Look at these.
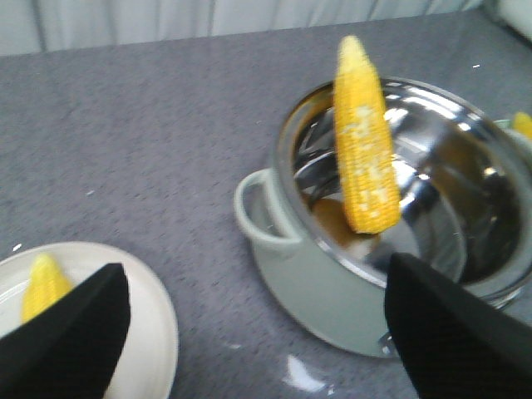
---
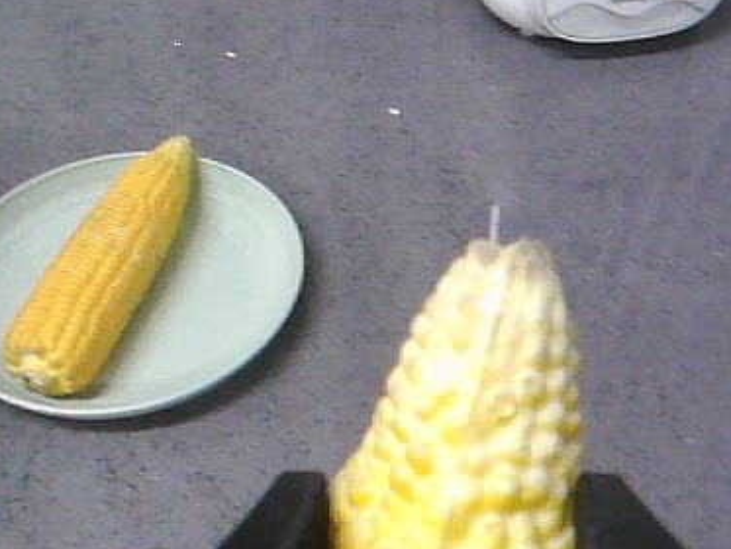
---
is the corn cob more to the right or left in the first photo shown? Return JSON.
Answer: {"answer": "right"}
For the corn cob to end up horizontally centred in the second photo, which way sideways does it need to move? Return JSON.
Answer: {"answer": "right"}
